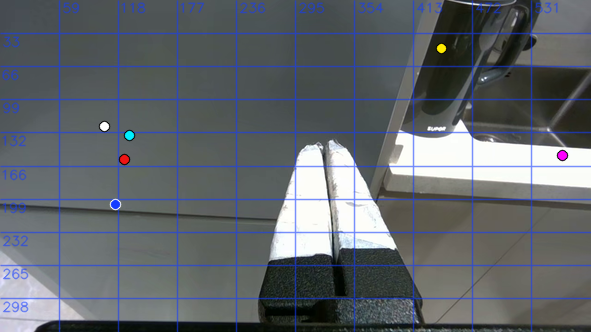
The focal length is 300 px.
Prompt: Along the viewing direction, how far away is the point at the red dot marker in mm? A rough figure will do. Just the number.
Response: 435

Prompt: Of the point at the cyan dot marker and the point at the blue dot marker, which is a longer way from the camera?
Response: point at the blue dot marker

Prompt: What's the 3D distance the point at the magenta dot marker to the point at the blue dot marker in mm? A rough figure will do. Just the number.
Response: 793

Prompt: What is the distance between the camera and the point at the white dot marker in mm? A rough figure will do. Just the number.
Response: 396

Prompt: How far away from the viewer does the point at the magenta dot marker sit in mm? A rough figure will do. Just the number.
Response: 540

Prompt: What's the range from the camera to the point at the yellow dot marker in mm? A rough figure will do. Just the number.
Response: 403

